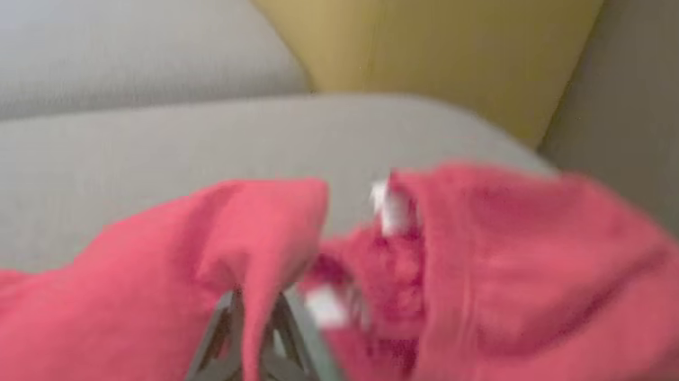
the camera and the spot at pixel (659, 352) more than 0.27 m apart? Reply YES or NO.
NO
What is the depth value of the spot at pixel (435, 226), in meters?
0.179 m
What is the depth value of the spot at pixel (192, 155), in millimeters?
298 mm
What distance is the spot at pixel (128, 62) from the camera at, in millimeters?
514 mm
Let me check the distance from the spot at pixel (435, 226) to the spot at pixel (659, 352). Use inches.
3.3 in
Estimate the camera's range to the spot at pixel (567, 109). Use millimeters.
678 mm
